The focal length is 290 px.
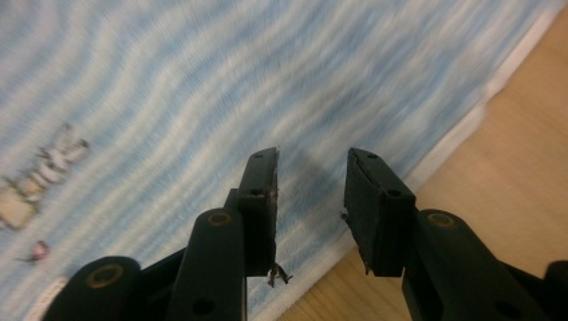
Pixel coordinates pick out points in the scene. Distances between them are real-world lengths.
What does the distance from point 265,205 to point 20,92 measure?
0.164 m

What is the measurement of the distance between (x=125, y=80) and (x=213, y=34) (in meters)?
0.053

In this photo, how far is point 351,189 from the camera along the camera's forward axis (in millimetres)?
98

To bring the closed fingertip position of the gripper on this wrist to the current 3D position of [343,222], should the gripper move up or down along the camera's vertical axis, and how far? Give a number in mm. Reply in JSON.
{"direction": "down", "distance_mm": 22}

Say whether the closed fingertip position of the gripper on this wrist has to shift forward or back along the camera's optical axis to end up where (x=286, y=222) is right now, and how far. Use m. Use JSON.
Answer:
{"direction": "forward", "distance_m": 0.029}

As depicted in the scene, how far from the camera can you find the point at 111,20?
15.7 cm

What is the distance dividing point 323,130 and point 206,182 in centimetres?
6.4

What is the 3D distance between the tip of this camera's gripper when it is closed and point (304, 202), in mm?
33

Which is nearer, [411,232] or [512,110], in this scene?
[411,232]

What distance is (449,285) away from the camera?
5.3 centimetres

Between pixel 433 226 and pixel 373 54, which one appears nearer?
pixel 433 226

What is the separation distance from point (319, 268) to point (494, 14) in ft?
0.513

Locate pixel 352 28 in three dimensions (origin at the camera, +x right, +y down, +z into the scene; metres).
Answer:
(0.036, -0.069, 0.150)

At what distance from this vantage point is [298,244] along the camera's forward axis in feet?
0.461

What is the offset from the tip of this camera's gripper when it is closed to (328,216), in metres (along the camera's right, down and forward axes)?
(0.013, 0.018, 0.029)

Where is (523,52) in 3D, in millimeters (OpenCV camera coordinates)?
(121, -55, 145)

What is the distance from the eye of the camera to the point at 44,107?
0.504 ft

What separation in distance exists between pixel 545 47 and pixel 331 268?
0.504ft

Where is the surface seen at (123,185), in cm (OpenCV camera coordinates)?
(-8.1, 1.2, 14.7)

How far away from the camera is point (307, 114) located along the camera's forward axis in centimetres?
14.7

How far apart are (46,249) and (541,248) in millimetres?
236

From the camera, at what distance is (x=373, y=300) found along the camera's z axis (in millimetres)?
137

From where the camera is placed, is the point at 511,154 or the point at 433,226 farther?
the point at 511,154

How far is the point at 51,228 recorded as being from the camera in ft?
0.481

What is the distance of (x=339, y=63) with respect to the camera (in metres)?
0.149
